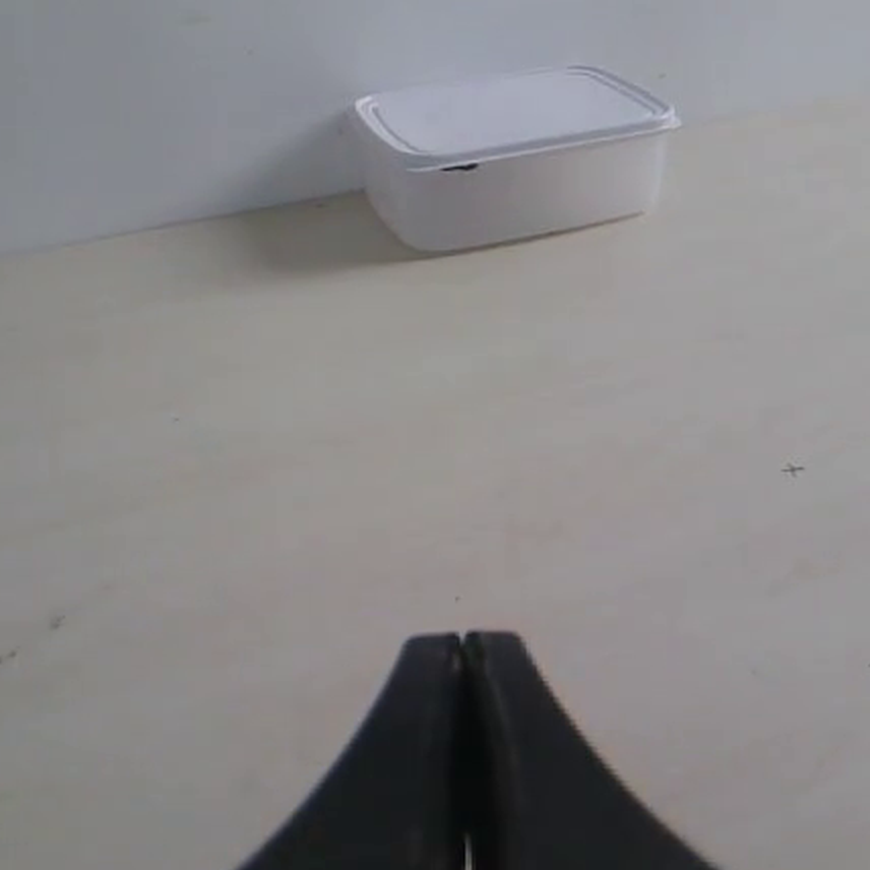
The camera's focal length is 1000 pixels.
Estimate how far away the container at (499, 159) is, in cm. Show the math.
Actual size ~ 19.0 cm
Edge pixels: (367, 180), (672, 129)
Size in the image = sqrt((672 - 367)**2 + (180 - 129)**2) = 309 px
Depth = focal length * actual size / size in the image = 1000 * 19.0 / 309 = 61.5 cm
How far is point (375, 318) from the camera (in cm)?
54.8
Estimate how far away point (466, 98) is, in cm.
64.7
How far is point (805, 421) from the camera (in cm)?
45.3
